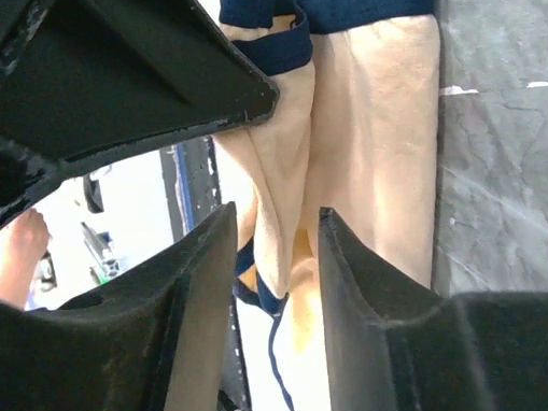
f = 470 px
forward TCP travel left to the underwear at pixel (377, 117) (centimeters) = 2.6
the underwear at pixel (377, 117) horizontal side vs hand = right
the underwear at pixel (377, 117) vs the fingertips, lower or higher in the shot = higher
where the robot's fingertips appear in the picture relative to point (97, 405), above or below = above
